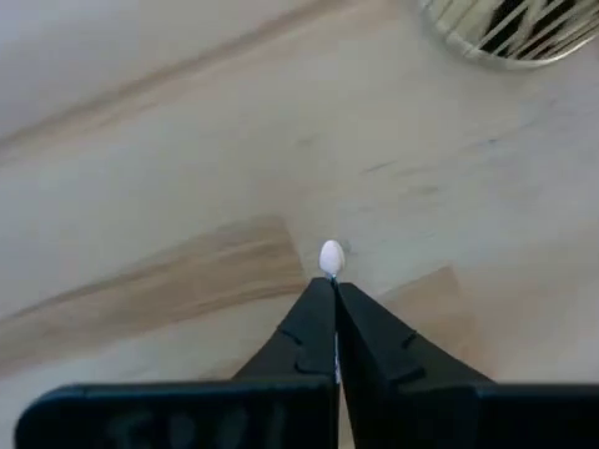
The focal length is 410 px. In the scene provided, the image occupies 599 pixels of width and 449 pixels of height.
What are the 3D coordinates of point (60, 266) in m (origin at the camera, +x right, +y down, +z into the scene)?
(-0.078, 0.014, 0.132)

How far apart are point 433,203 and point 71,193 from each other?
122mm

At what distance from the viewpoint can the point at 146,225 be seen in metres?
0.13

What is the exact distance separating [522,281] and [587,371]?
0.04m

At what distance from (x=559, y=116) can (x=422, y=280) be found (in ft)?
0.26

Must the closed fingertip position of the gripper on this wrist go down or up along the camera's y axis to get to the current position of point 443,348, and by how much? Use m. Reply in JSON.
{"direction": "down", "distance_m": 0.023}

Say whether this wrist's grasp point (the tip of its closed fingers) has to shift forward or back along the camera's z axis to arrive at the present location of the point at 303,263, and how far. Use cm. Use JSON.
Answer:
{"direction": "forward", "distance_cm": 2.8}

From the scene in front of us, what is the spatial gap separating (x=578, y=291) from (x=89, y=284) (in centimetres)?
17.0

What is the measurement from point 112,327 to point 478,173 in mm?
135

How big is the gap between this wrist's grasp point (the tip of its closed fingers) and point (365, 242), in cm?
3.4

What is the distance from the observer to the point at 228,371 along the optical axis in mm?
135

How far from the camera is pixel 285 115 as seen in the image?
0.14 metres

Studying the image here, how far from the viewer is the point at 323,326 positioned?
7.7 cm

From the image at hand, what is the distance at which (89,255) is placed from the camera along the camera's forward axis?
5.23 inches

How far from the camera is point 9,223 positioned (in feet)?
0.43

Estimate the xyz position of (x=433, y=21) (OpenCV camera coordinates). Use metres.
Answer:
(0.047, -0.071, 0.140)

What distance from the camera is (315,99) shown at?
0.14 m

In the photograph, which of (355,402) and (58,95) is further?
(58,95)

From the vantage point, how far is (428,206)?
0.461 ft

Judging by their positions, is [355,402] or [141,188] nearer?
[355,402]

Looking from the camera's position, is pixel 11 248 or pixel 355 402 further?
pixel 11 248

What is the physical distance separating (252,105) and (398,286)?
0.08 meters

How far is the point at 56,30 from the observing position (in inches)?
5.27

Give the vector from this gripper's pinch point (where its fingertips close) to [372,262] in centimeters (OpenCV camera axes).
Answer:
(1.4, -0.7, 2.9)

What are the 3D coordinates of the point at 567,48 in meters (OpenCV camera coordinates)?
(0.096, -0.063, 0.143)
